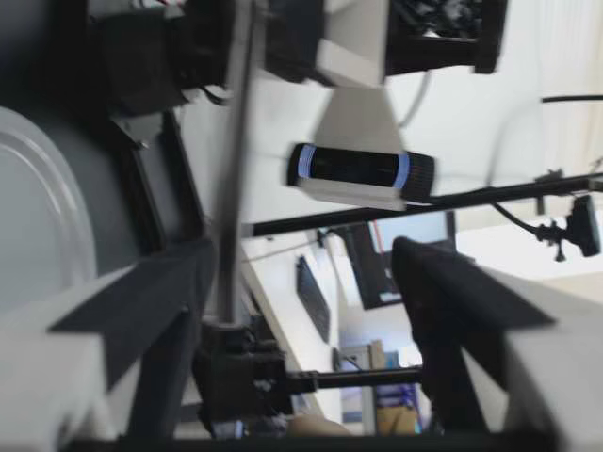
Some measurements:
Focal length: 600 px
Depth to the spot at pixel x=578, y=237, please. (in centimeters) Tell me briefly.

87.7 cm or so.

Range to the spot at pixel x=580, y=189, in centimeters? Tell me briefly.

Depth: 88.3 cm.

the depth at the spot at pixel x=33, y=46, in centimeters? Tell me briefly.

Approximately 58.8 cm.

What's the z-distance of the spot at pixel x=532, y=264 from the camera, in centimeters? Tell me briefly.

Close to 289.4 cm.

Tell me the distance from the viewpoint to the spot at pixel x=369, y=328. (in centimeters) Tell me briefly.

Maybe 310.0 cm.

So how far away from us is the spot at pixel x=98, y=209 in this picture, in centimeters? Tell me briefly.

The depth is 66.8 cm.

Estimate, in the real 3D scene, the distance from the spot at pixel x=578, y=237 to the spot at pixel x=580, y=189. (in centimeters) Tell me briefly.

Approximately 7.1 cm.

